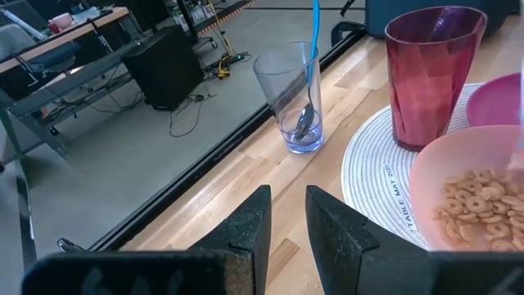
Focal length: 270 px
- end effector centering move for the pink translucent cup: right by 0.159 metres, then up by 0.041 metres
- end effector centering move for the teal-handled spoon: right by 0.049 metres, then up by 0.031 metres
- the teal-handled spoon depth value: 0.339 metres
